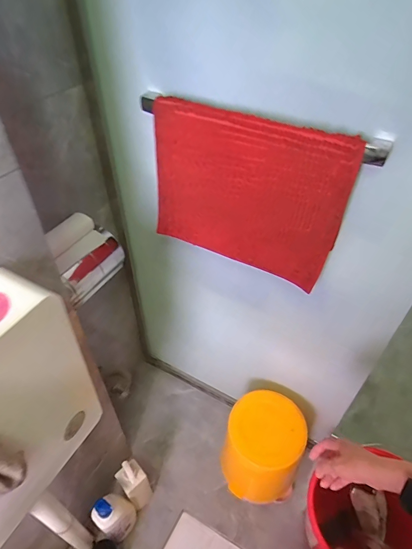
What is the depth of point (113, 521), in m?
0.984
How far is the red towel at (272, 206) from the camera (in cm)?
70.4
